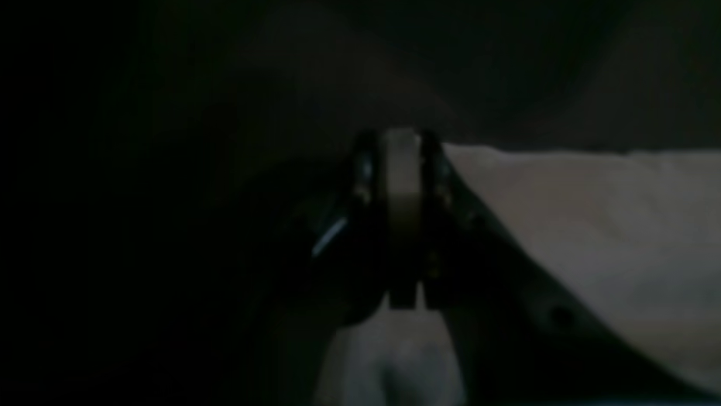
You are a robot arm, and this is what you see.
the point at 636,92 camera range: 6.4 in
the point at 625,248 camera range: 6.1 in
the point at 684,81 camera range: 6.4 in
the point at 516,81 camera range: 6.2 in
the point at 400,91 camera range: 6.1 in
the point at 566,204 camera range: 6.0 in
